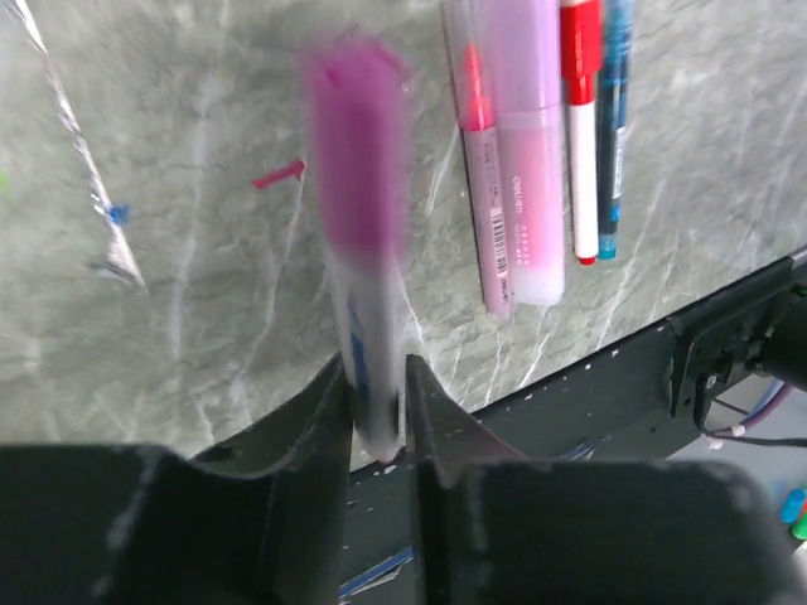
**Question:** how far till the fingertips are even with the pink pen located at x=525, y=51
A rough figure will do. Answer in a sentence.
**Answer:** Ignoring sideways offset, the pink pen located at x=525, y=51 is ahead of the fingertips along the tool axis by 8cm.

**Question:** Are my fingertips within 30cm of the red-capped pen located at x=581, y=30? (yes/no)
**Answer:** yes

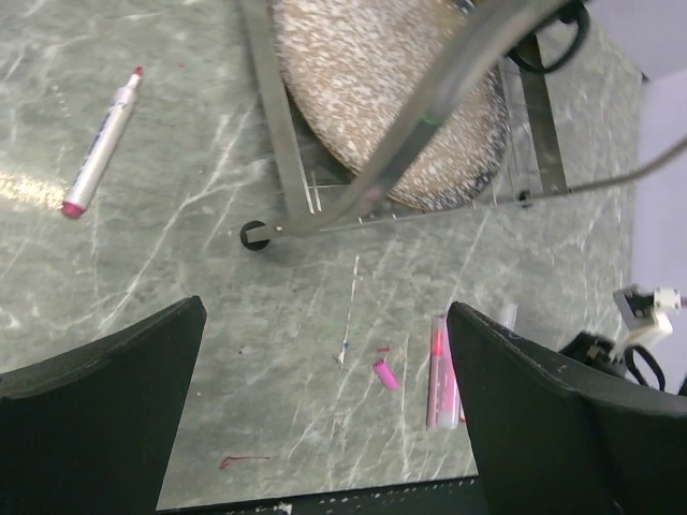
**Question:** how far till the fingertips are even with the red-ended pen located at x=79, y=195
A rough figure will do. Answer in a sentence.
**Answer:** Ignoring sideways offset, the red-ended pen located at x=79, y=195 is ahead of the fingertips along the tool axis by 11cm.

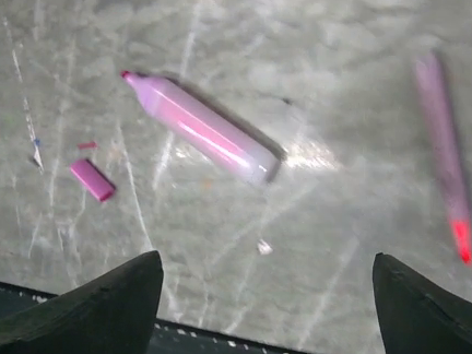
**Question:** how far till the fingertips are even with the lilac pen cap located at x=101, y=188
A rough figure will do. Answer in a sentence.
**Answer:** Ignoring sideways offset, the lilac pen cap located at x=101, y=188 is ahead of the fingertips along the tool axis by 11cm.

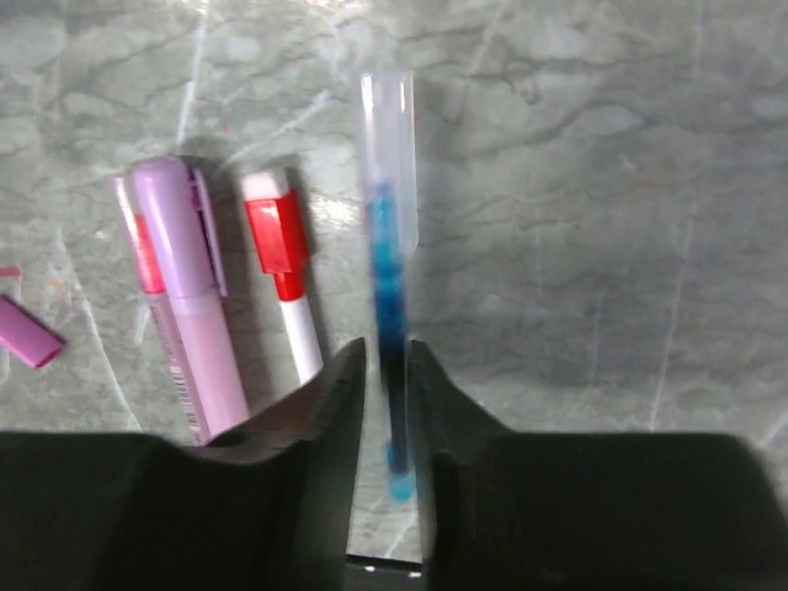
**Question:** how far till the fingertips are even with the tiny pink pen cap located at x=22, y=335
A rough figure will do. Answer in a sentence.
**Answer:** Ignoring sideways offset, the tiny pink pen cap located at x=22, y=335 is ahead of the fingertips along the tool axis by 2cm.

